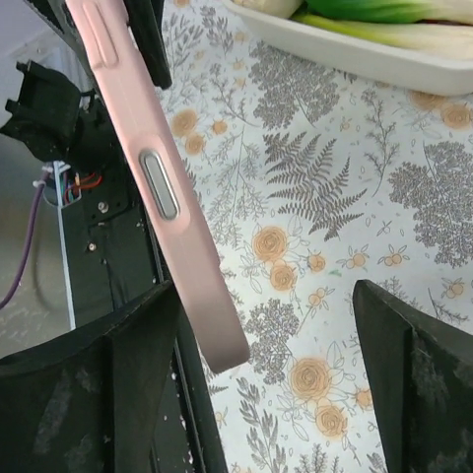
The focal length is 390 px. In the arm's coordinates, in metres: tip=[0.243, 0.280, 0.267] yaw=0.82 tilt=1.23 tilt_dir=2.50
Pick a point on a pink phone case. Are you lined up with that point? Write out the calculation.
Pink phone case: pixel (116, 61)
Going straight down, the gripper lands at: (263, 290)
Gap right in the picture ≈ -0.013 m
Gap up in the picture ≈ 0.043 m
Picture right, in the arm's axes = (cos(yaw), sin(yaw)) = (cos(0.82), sin(0.82)) = (0.682, 0.731)
Picture up, in the arm's axes = (-sin(yaw), cos(yaw)) = (-0.731, 0.682)
Move = gap right × picture right + gap up × picture up = -0.013 × (0.682, 0.731) + 0.043 × (-0.731, 0.682) = (-0.040, 0.020) m
New position = tip + move = (0.243, 0.280) + (-0.040, 0.020) = (0.203, 0.300) m
Distance to move = √((-0.040)² + 0.020²) = 0.045 m
Lined up (within 0.02 m)? 0.045 ≥ 0.02, so no
